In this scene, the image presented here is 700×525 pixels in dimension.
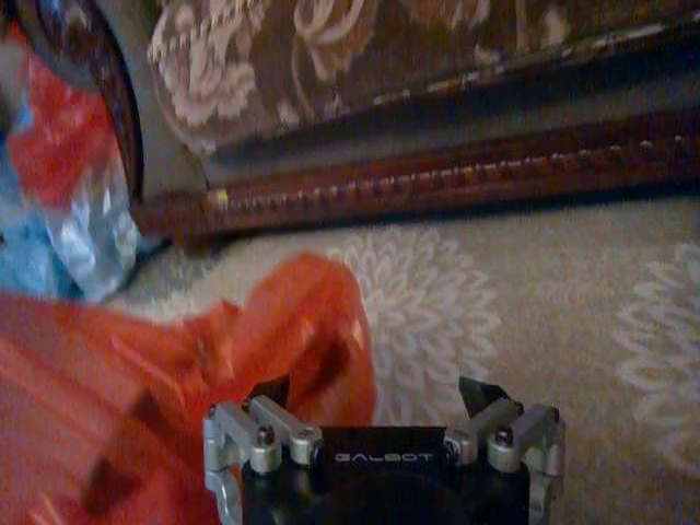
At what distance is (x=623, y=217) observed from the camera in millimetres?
644

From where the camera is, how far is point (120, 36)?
2.279 feet

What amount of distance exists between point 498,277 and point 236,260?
63.2 centimetres

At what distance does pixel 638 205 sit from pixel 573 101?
0.232m

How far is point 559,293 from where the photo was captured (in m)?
0.591

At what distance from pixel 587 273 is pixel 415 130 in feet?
1.142

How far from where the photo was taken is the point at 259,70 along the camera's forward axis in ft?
1.881

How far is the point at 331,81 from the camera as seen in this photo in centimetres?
54.5

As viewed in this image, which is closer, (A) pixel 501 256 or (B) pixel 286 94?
(B) pixel 286 94

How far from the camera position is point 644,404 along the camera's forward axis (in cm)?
45.0

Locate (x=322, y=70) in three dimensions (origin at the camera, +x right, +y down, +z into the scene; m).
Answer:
(-0.048, -0.230, 0.543)

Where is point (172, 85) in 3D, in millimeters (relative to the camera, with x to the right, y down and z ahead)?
(-326, -249, 634)

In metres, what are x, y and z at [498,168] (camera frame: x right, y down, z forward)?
(0.257, -0.135, 0.629)

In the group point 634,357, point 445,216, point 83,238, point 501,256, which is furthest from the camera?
point 83,238

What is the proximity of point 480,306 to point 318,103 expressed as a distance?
37.8 centimetres

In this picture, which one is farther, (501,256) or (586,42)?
(501,256)

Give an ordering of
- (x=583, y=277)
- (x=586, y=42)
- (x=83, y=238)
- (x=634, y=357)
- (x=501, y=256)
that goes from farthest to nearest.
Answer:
(x=83, y=238)
(x=501, y=256)
(x=583, y=277)
(x=634, y=357)
(x=586, y=42)

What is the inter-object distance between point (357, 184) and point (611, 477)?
528mm

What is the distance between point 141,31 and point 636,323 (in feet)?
3.089

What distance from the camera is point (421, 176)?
26.59 inches

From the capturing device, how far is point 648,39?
0.420m

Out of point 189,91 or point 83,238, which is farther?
point 83,238

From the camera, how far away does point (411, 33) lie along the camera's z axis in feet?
1.592
